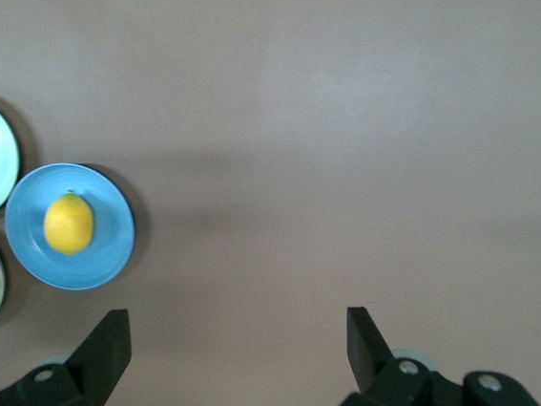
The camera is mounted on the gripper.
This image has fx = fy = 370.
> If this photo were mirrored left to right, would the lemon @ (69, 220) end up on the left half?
No.
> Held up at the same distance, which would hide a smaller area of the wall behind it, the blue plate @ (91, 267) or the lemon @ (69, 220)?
The lemon.
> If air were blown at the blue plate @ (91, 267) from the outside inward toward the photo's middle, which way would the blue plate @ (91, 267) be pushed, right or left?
Right.
